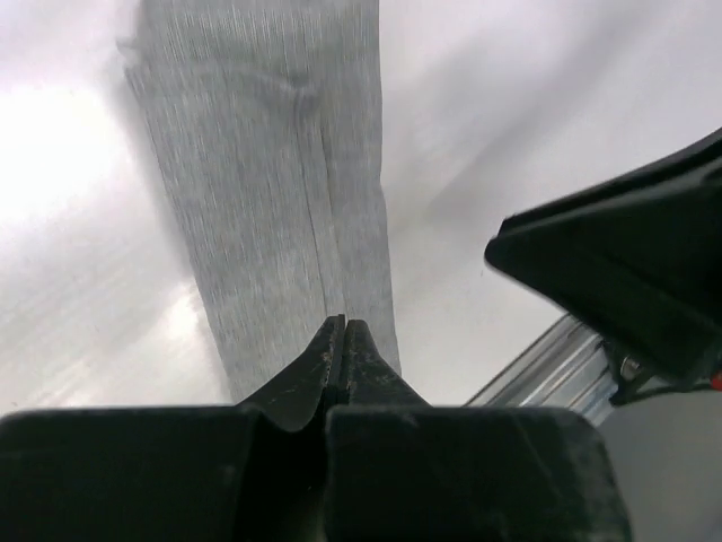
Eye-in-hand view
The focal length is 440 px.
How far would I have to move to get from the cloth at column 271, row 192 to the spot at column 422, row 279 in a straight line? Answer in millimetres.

102mm

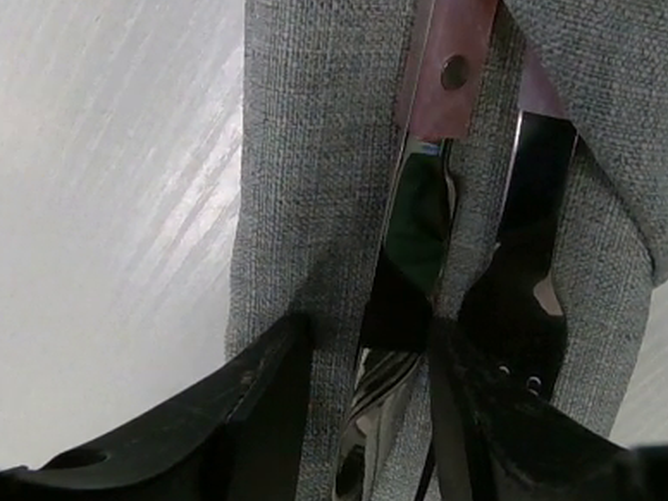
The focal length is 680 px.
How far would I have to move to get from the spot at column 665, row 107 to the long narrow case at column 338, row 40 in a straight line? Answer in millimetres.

59mm

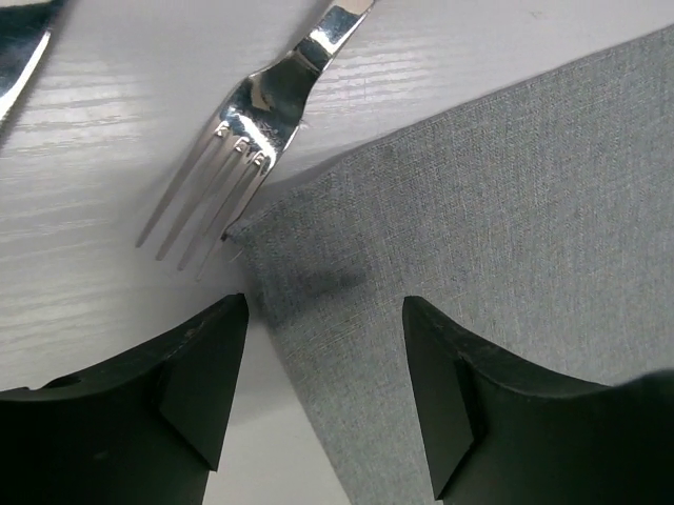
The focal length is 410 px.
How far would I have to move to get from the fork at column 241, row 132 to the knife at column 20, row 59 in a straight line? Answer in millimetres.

58mm

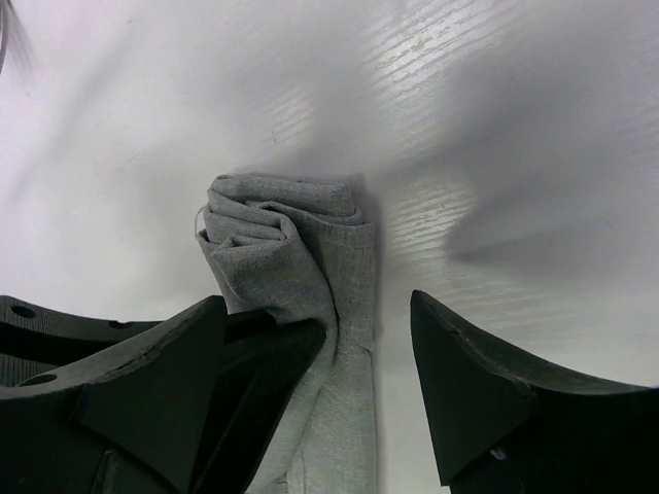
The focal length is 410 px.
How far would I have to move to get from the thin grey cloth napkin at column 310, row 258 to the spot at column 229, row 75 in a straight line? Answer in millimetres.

83mm

